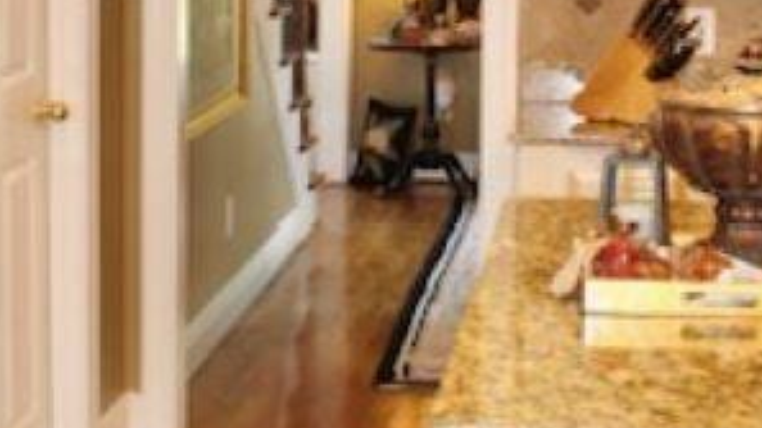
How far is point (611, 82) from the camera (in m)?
3.501
